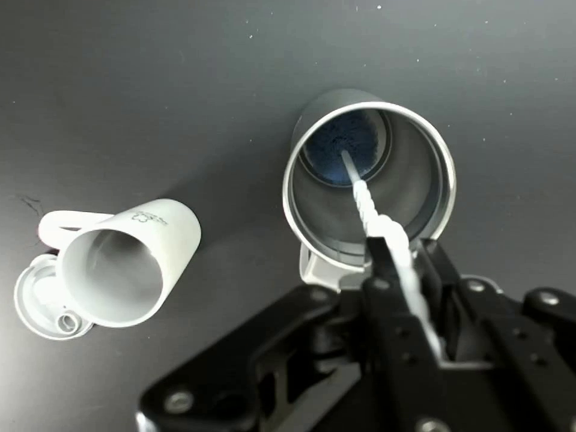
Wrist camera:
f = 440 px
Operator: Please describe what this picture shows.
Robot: A black gripper holds a white-handled tool with a blue end inside a metal cup, while a white mug lies on its side next to a round lid on a dark surface.
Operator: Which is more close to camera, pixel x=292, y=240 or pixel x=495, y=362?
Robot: pixel x=495, y=362
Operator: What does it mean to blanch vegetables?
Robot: Boil them briefly, then cool them in ice water.
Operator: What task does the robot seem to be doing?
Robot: The gripper seems to be cleaning or stirring the inside of a metal cup with a brush-like tool.
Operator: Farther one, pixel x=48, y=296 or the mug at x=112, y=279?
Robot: pixel x=48, y=296
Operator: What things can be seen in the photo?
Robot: There is a metal cup, a white mug, a round white lid, a tool with a twisted white handle and blue end, and a black gripper.
